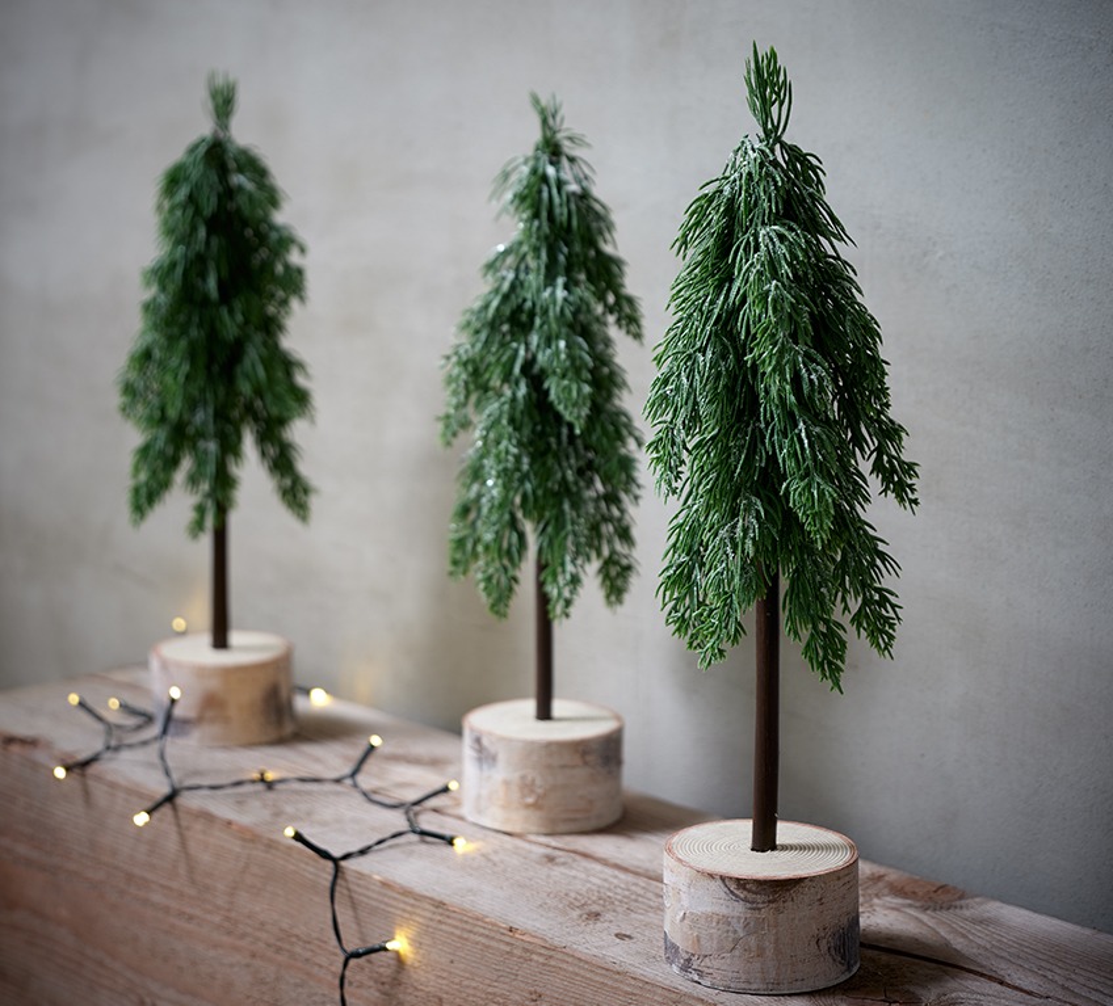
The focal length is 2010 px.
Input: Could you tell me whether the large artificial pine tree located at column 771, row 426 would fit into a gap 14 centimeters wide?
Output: yes
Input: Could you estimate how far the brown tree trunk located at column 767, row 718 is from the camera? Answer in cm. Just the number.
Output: 89.2
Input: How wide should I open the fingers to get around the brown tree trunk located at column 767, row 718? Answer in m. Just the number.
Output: 0.009
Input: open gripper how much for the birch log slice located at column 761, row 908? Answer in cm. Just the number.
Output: 8.4
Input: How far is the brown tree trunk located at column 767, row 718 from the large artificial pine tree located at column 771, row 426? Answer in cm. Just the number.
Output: 13.3
